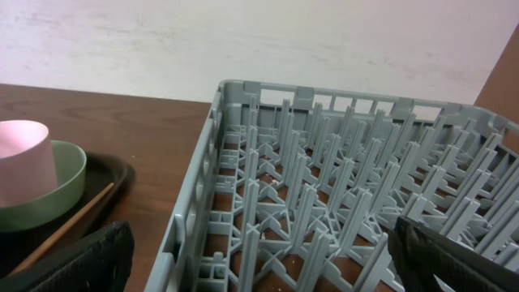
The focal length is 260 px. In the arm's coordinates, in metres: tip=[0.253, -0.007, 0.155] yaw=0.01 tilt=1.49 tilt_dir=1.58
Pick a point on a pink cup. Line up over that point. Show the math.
Pink cup: at (27, 169)
Spot straight below the gripper: below the image
Error right in the image ≈ -0.213 m
Error up in the image ≈ 0.137 m
Image right, in the arm's axes = (cos(yaw), sin(yaw)) = (cos(0.01), sin(0.01)) = (1.000, 0.010)
Image up, in the arm's axes = (-sin(yaw), cos(yaw)) = (-0.010, 1.000)
Move = error right × image right + error up × image up = -0.213 × (1.000, 0.010) + 0.137 × (-0.010, 1.000) = (-0.214, 0.135) m
Goal = tip + move = (0.253, -0.007) + (-0.214, 0.135) = (0.039, 0.128) m
Distance to move = √((-0.214)² + 0.135²) = 0.253 m
Already lined up (within 0.02 m)? 0.253 ≥ 0.02, so no
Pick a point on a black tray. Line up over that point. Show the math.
Black tray: at (109, 169)
Spot straight below the gripper: below the image
Error right in the image ≈ -0.196 m
Error up in the image ≈ 0.231 m
Image right, in the arm's axes = (cos(yaw), sin(yaw)) = (cos(0.01), sin(0.01)) = (1.000, 0.010)
Image up, in the arm's axes = (-sin(yaw), cos(yaw)) = (-0.010, 1.000)
Move = error right × image right + error up × image up = -0.196 × (1.000, 0.010) + 0.231 × (-0.010, 1.000) = (-0.198, 0.229) m
Goal = tip + move = (0.253, -0.007) + (-0.198, 0.229) = (0.055, 0.222) m
Distance to move = √((-0.198)² + 0.229²) = 0.303 m
Already lined up (within 0.02 m)? 0.303 ≥ 0.02, so no
